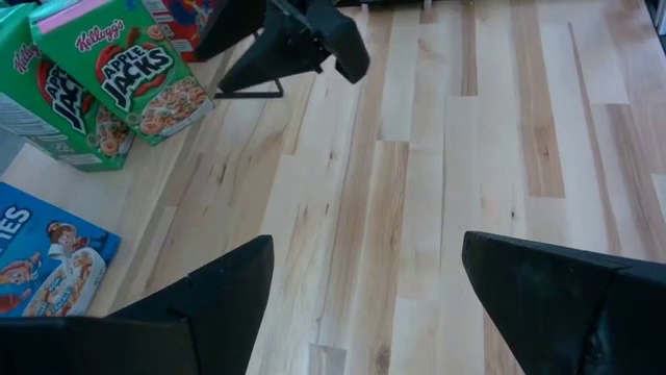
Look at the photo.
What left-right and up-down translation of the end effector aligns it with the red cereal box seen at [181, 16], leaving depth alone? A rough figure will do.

16 cm to the left / 11 cm up

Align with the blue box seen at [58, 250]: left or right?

left

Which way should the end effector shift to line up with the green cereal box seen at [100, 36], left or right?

left

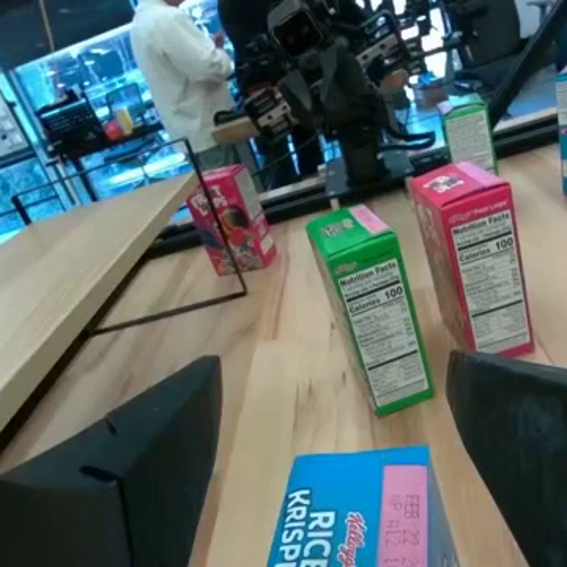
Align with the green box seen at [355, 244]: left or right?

right

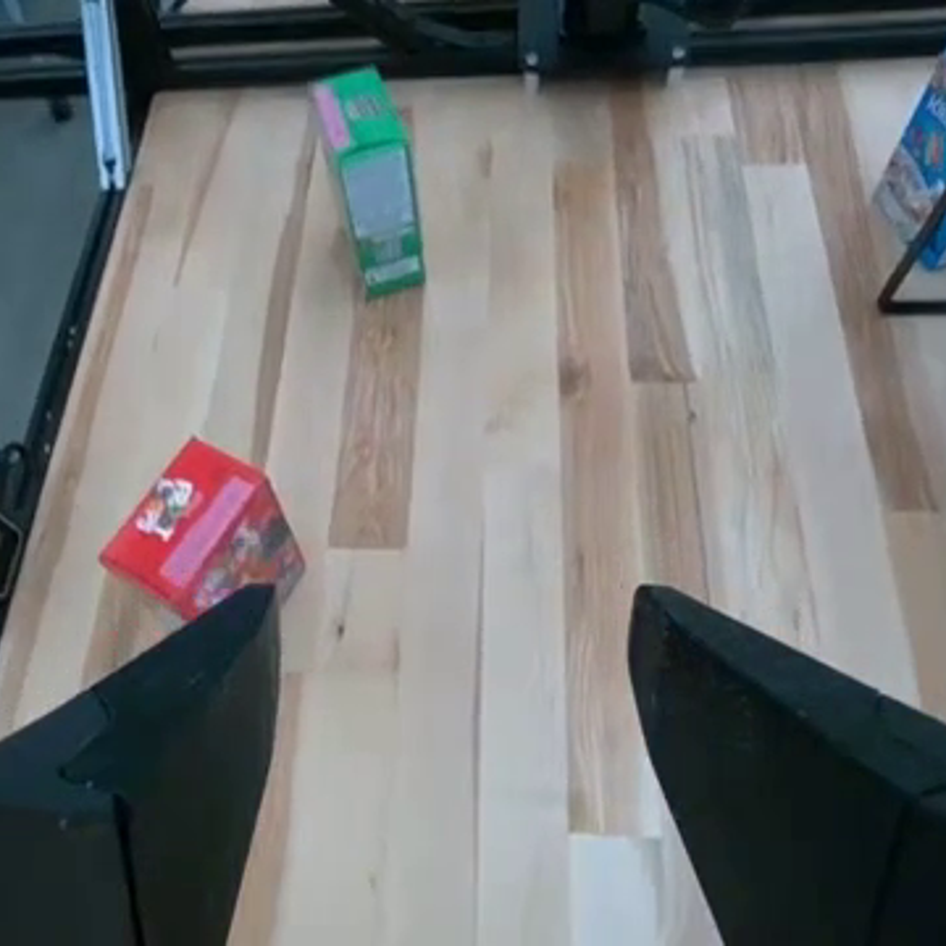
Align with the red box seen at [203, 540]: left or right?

left

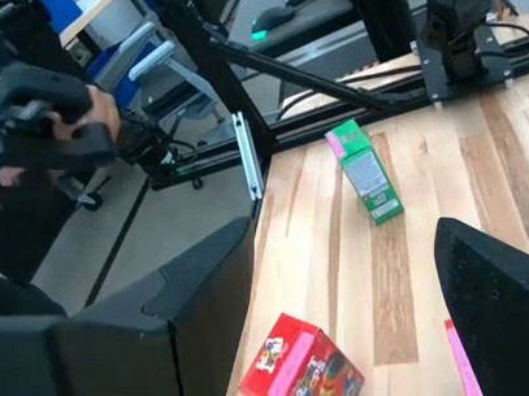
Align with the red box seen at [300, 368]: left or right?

left

